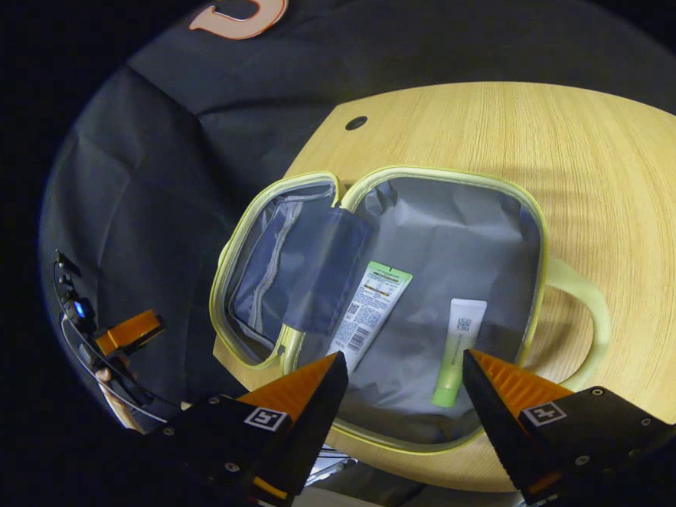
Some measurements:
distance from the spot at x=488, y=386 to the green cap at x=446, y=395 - 125 mm
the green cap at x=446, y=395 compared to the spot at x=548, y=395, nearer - The spot at x=548, y=395
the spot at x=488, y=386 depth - 85 mm
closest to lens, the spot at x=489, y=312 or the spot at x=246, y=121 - The spot at x=489, y=312
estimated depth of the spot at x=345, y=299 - 284 mm
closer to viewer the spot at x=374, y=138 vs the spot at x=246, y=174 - The spot at x=374, y=138
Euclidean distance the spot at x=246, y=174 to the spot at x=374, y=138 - 488 mm
